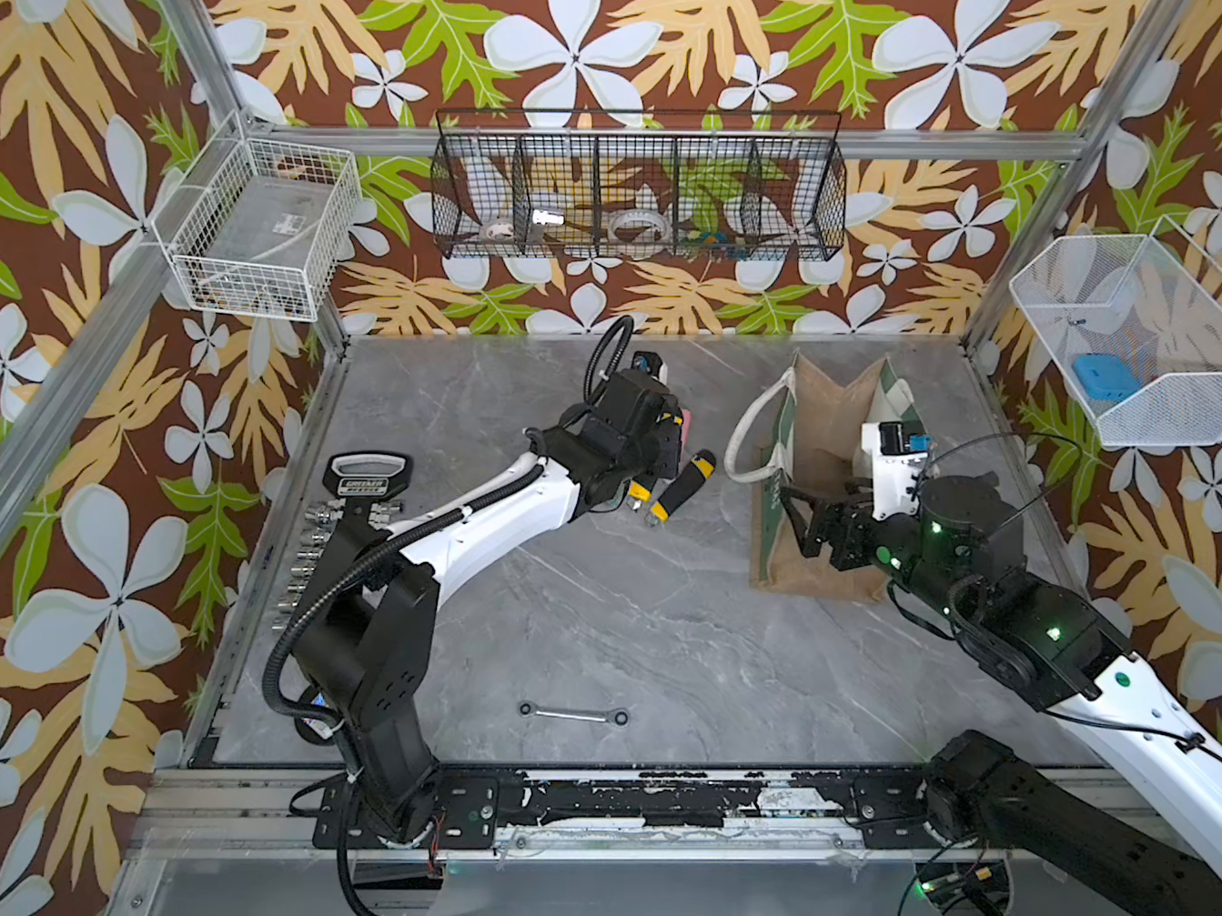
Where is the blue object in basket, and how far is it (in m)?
(1105, 377), 0.818 m
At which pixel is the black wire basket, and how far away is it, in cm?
(692, 183), 97.9 cm
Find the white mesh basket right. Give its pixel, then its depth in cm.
(1156, 344), 83.3 cm
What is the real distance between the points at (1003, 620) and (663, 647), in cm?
46.0
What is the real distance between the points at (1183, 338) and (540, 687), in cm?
88.6
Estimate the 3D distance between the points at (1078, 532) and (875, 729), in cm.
46.1
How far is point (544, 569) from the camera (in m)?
0.94
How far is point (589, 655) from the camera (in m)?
0.87
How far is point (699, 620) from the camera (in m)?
0.90
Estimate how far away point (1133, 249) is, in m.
0.87
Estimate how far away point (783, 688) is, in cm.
84.8
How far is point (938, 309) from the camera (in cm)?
122.4
